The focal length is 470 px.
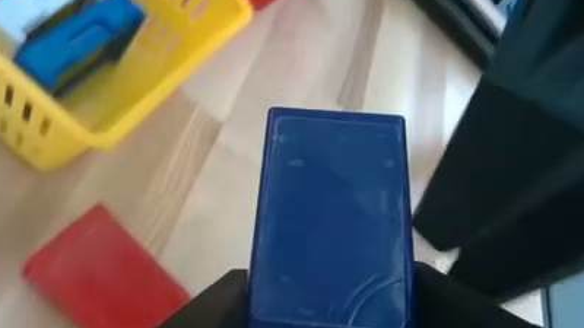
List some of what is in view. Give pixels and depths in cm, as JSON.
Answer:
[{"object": "blue block", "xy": [333, 238], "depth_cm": 10.1}, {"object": "yellow tray", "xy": [132, 73], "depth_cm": 23.0}]

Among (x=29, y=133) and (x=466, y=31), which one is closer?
(x=29, y=133)

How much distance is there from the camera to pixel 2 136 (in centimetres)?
17.5

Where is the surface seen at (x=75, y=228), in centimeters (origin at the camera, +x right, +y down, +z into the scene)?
(-7.8, 2.3, 16.7)

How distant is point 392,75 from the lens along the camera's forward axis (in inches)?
15.82

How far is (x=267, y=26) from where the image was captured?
0.320 metres

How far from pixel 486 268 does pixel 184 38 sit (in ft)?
0.571

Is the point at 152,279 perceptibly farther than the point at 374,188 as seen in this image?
Yes

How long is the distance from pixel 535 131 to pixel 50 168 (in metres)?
0.166

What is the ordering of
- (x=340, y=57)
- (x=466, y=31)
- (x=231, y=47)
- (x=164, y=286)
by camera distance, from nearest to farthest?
(x=164, y=286)
(x=231, y=47)
(x=340, y=57)
(x=466, y=31)

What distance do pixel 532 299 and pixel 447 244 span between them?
0.351 meters

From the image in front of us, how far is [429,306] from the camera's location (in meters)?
0.087

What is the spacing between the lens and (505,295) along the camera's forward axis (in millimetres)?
121

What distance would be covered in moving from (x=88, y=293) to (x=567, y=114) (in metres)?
0.152

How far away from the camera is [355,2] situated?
0.415 m

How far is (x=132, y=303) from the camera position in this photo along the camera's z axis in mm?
169

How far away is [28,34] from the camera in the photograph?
0.168m

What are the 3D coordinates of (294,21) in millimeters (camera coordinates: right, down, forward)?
(1, -100, 343)
